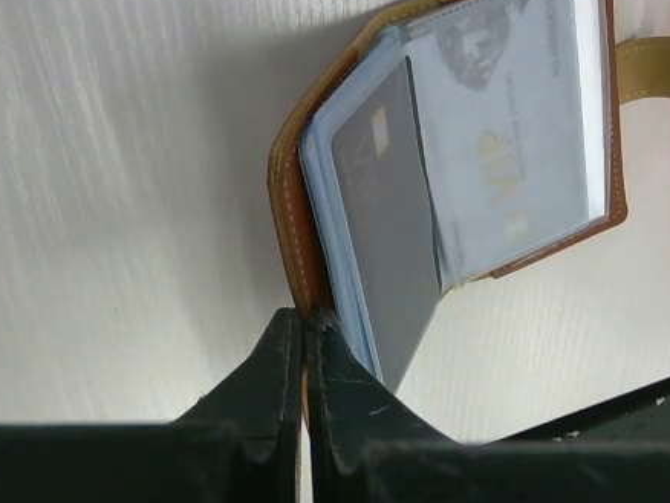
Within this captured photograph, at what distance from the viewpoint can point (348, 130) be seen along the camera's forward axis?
132mm

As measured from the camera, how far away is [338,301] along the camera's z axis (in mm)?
137

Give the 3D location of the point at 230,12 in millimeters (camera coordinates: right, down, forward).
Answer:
(-27, -62, 154)

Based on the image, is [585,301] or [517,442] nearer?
[517,442]

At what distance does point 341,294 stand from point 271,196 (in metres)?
0.028

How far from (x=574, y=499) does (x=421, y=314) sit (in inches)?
6.06

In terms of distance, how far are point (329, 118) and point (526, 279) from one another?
14.2 cm

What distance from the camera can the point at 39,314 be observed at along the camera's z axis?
167 mm

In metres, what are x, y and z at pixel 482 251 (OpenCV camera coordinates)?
(0.050, 0.000, 0.208)

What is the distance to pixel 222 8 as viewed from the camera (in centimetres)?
15.2

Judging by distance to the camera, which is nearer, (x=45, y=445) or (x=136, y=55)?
(x=45, y=445)

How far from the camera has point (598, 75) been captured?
7.59 inches

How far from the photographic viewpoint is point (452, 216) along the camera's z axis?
0.641 ft

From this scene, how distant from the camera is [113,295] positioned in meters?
0.174

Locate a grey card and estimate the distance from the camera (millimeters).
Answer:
(389, 217), 156 millimeters

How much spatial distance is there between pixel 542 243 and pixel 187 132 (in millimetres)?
130

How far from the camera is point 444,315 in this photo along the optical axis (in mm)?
231

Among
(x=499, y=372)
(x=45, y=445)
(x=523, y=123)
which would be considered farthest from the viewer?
(x=499, y=372)
